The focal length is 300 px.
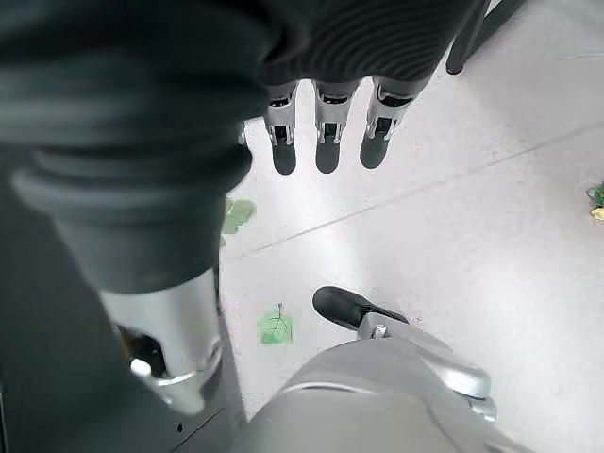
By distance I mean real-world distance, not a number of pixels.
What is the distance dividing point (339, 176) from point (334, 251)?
0.177 metres

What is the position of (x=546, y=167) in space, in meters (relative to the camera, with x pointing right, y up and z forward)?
(0.518, 0.147, 0.594)

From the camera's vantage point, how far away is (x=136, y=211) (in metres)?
0.053

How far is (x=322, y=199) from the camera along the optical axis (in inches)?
26.49

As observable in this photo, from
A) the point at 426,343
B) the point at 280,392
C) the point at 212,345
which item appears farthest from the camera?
the point at 426,343

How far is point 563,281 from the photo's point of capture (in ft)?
1.780

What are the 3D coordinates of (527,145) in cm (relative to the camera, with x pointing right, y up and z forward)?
(49.2, 19.5, 61.1)

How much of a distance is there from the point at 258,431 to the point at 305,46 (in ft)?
0.523

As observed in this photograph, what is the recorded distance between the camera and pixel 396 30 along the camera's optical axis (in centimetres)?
7.1

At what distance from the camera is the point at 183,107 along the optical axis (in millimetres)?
48

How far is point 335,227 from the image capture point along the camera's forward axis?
65.1cm

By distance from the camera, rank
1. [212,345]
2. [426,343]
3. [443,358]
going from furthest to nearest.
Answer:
[426,343] → [443,358] → [212,345]

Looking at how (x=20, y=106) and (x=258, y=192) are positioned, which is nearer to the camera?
(x=20, y=106)

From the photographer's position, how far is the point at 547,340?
0.528 meters

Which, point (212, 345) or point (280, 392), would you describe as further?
point (280, 392)

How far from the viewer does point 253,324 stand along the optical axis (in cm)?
64.0

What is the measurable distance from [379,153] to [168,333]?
15.0 cm

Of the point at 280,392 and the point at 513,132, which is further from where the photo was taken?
the point at 513,132

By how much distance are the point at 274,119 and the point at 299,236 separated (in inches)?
20.03

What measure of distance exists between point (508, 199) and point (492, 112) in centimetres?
20.0

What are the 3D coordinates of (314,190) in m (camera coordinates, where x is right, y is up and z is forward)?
(0.063, 0.117, 0.681)

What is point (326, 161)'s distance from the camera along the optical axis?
0.200 meters

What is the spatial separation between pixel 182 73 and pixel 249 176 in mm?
695
